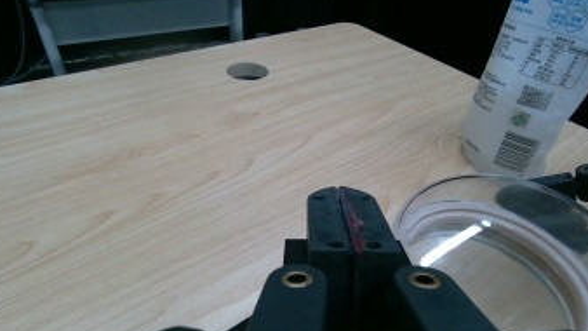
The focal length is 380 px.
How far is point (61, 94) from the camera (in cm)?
37.5
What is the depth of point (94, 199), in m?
0.272
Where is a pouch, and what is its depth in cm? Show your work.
Position in the image: (548, 68)
Edge pixels: (496, 43), (586, 93)
Apparent size = √((586 − 496)² + (93 − 43)²) = 103 px
Actual size ≈ 7.1 cm
Distance from the camera = focal length × actual size ÷ apparent size = 380 × 7.1 ÷ 103 = 26.2 cm
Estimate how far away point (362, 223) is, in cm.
8.9
